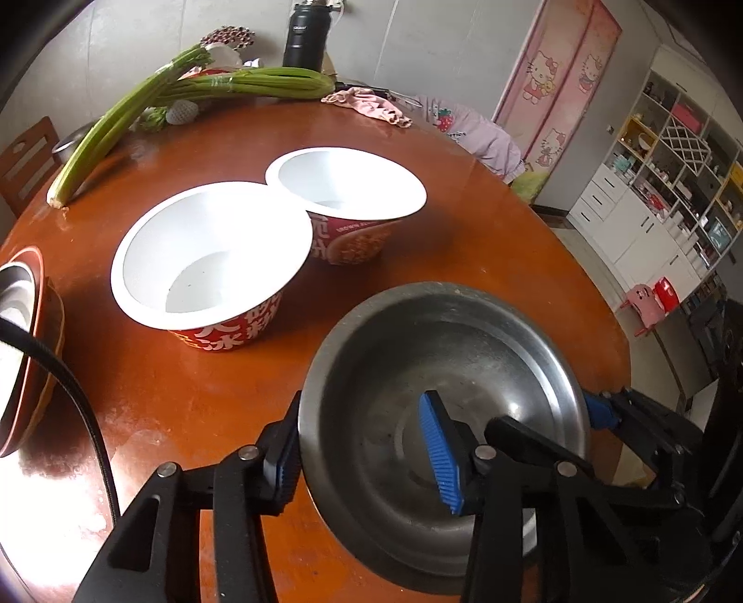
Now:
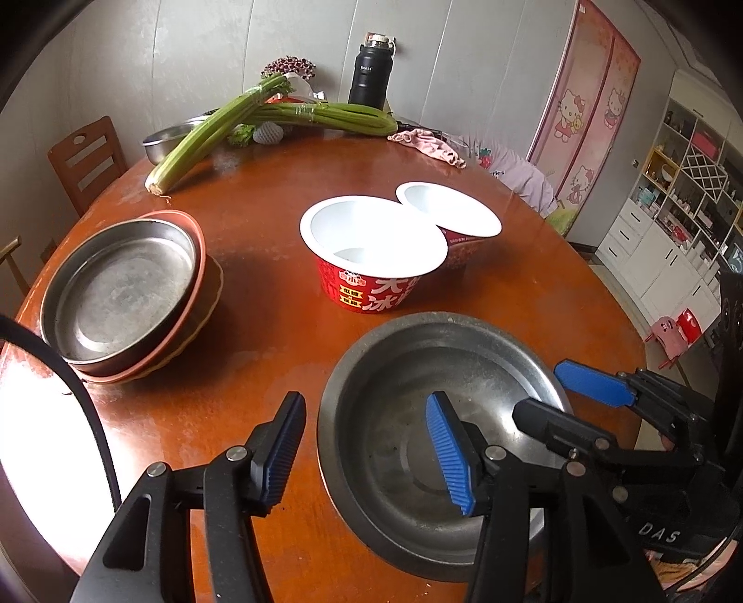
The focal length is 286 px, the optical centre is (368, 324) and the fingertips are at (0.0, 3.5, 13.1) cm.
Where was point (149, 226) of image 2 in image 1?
[14, 270]
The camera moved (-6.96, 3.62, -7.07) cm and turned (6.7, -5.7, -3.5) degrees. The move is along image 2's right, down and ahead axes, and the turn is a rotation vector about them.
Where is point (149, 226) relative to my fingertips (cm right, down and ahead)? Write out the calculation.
Match in image 1: (14, 270)
Lens distortion: too large to triangulate
Depth by eye ≈ 17.5 cm
Right of the camera ≈ -18.2 cm
Down from the camera ≈ -8.2 cm
From the fingertips = (right, down, depth) − fingertips = (-18.2, -8.2, 17.5) − (0.0, 3.5, 13.1) = (-18.2, -11.7, 4.4) cm
Would the fingertips close on that exact spot? no
